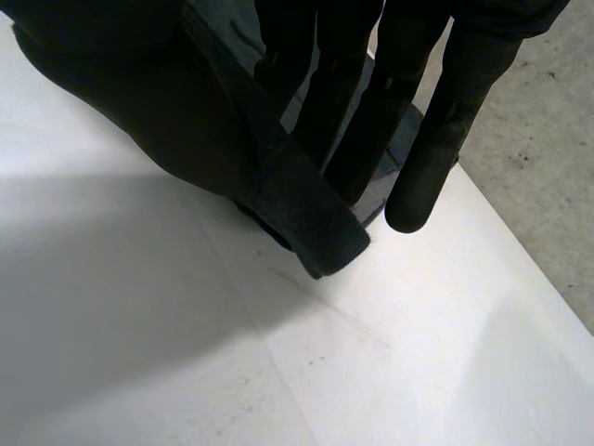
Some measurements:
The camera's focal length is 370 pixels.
the spot at (550, 165) depth (from camera) = 20.6in.
the spot at (559, 242) camera range = 20.9in.
est. distance the spot at (541, 248) to the spot at (550, 165) = 4.8in.
distance between the spot at (524, 103) and the spot at (509, 213) = 6.4in.
the spot at (586, 192) depth (from camera) = 19.8in.
